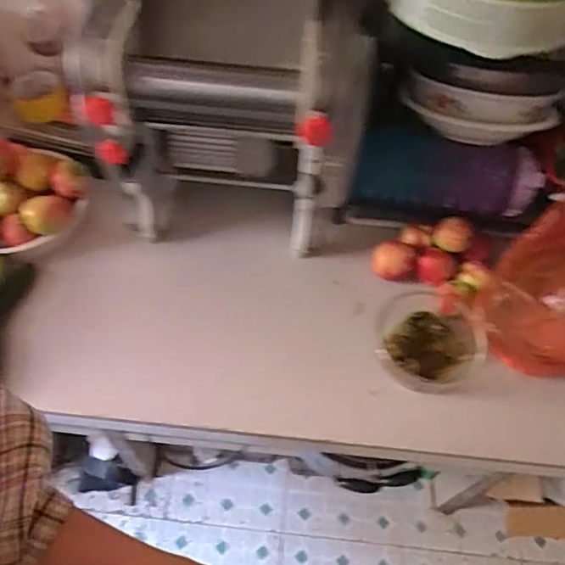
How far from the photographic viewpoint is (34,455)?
323 mm

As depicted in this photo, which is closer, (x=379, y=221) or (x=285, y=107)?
(x=285, y=107)

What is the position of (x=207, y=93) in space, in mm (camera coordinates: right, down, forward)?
(-86, -215, 566)

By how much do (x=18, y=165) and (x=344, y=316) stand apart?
1.746ft

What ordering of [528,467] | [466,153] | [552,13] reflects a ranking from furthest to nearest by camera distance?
[466,153], [528,467], [552,13]

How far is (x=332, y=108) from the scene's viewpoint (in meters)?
0.565

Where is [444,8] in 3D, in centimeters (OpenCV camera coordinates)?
(18.6, -31.4, 56.7)

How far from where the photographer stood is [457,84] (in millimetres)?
654

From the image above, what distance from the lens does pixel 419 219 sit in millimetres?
797

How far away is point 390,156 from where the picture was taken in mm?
759

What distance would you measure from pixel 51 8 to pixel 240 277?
49.9 centimetres

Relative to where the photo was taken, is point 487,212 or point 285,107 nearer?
point 285,107

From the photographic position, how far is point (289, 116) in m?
0.575

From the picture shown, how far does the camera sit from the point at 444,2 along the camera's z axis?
565mm

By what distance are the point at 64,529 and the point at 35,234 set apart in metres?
0.502

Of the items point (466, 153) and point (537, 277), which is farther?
point (466, 153)

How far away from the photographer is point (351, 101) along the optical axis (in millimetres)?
586

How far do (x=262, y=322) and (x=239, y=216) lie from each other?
0.173 metres

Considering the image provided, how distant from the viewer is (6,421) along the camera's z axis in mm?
340

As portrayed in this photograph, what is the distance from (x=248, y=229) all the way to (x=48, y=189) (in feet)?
1.026

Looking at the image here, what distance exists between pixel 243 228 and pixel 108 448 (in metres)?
0.752

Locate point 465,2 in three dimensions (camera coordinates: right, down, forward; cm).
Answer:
(20.6, -31.5, 55.9)

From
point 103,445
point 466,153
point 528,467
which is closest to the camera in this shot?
point 528,467
